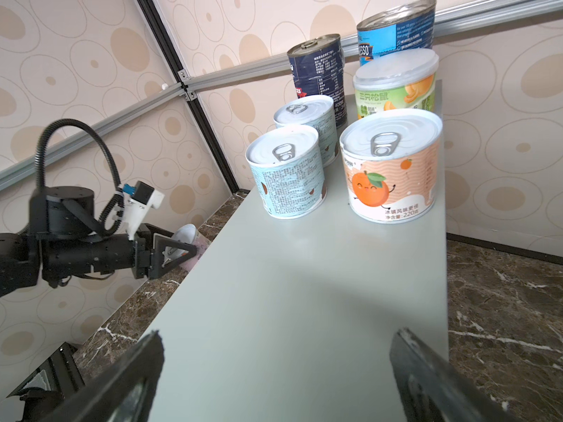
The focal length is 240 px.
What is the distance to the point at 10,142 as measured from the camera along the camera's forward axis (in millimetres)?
537

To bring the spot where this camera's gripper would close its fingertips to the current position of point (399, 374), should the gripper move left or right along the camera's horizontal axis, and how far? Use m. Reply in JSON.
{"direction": "right", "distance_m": 0.046}

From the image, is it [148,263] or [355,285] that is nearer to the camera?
[355,285]

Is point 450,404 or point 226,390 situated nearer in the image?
point 450,404

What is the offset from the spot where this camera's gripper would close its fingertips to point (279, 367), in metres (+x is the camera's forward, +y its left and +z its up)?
(0.051, -0.001, -0.040)

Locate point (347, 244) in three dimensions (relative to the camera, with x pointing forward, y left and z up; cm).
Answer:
(20.0, -5.6, -2.6)

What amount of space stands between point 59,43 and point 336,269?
828 millimetres

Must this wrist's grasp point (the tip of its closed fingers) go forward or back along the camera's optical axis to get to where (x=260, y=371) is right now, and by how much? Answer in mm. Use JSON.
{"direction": "forward", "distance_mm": 52}

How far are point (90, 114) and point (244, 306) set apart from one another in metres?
0.747

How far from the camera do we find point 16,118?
0.538m

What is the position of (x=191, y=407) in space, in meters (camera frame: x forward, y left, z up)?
(0.143, 0.055, -0.112)

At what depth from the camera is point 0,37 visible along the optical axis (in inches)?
19.77

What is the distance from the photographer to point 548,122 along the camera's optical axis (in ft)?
1.266

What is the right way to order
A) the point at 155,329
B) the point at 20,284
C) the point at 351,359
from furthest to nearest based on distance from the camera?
the point at 20,284 → the point at 155,329 → the point at 351,359

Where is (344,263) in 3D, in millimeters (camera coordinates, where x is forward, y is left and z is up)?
(187, -50, -39)

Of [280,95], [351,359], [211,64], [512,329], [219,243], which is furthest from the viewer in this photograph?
[211,64]

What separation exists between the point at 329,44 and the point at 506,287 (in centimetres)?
53.0

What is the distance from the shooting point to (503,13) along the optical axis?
12.86 inches

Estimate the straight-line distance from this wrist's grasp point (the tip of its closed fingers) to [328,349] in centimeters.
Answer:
6.6

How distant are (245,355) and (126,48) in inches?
33.97

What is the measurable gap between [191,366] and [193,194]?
2.734 ft

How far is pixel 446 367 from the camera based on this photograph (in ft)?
0.232

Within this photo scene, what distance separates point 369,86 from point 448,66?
31.0cm

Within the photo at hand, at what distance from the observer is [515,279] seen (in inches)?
18.34

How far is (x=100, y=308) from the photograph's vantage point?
0.738 m

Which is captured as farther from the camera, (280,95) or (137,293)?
(137,293)

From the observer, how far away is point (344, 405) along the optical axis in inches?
4.87
